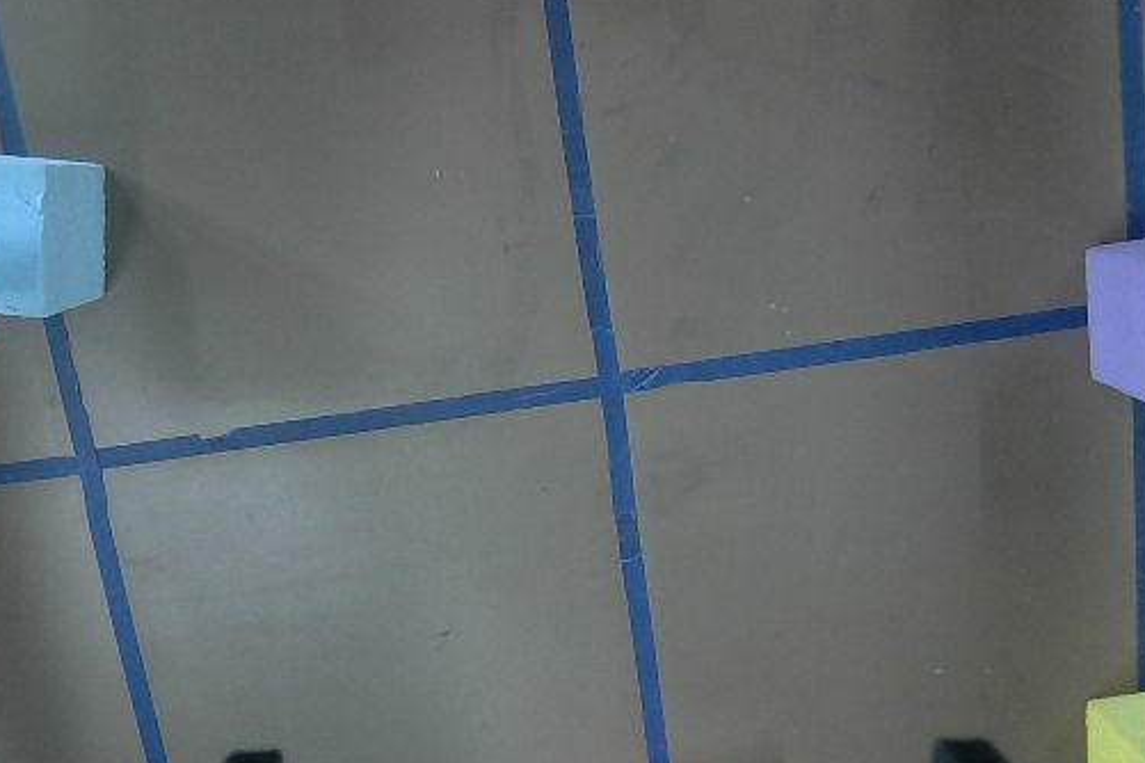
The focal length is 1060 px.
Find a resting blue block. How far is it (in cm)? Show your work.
Position in the image: (28, 213)
Edge pixels: (0, 156), (0, 314)
Span in pixels = 314 - 156 = 158 px
Actual span ≈ 6.1 cm
Distance = focal length * actual span / span in pixels = 1060 * 6.1 / 158 = 40.9 cm
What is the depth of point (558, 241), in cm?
46.8
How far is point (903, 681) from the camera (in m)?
0.510
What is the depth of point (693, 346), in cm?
47.7
